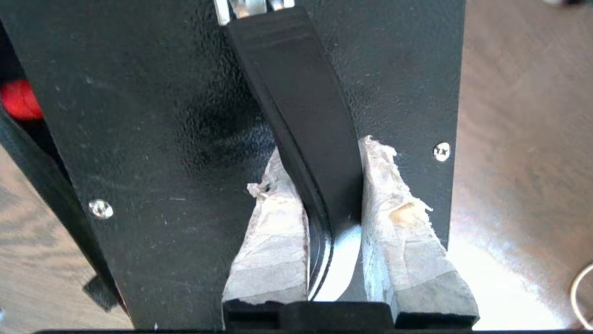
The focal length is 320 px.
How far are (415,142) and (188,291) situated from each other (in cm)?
18.9

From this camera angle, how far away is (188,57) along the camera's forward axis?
18.6cm

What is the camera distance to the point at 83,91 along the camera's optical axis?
0.590ft

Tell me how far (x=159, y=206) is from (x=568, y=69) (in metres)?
0.517

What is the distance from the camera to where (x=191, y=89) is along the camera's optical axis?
19.4 centimetres

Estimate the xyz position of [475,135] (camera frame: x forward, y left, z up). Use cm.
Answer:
(44.2, -25.0, 4.3)

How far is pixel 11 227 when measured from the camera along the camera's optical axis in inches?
15.78

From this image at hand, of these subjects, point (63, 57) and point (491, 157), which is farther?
point (491, 157)

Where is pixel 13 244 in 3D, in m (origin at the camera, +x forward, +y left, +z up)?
(0.408, 0.354, -0.097)

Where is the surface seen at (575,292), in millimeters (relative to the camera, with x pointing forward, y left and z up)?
(588, -525, -235)

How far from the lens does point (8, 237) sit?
404 millimetres

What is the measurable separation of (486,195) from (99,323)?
0.593m

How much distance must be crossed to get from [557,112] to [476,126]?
0.116 m

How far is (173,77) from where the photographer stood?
189 mm

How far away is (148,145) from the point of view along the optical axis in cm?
19.9

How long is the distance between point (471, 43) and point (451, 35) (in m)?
0.238

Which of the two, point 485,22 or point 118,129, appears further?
point 485,22

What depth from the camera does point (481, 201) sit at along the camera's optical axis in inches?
19.01

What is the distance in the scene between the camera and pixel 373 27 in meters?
0.197

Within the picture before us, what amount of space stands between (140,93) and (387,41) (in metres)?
0.153

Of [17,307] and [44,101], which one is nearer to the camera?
[44,101]
